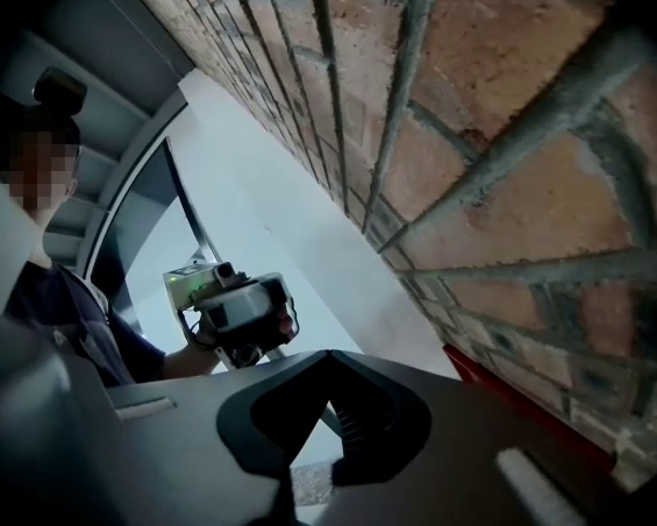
What's nearer the camera in this picture, point (371,143) or point (379,198)? -> Point (371,143).
What's nearer the camera in this picture, point (455,133) or point (185,153)? -> Point (455,133).
What's nearer the camera in this picture, point (413,153) or point (291,108)? -> Point (413,153).
